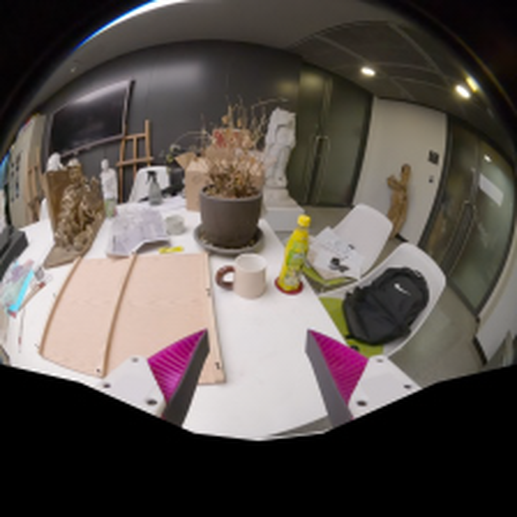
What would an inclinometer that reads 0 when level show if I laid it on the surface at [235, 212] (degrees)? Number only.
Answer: 89
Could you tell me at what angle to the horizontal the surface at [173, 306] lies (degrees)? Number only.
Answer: 1
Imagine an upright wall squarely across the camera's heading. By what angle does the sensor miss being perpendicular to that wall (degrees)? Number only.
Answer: 55
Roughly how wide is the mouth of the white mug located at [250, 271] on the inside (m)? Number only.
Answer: 0.08
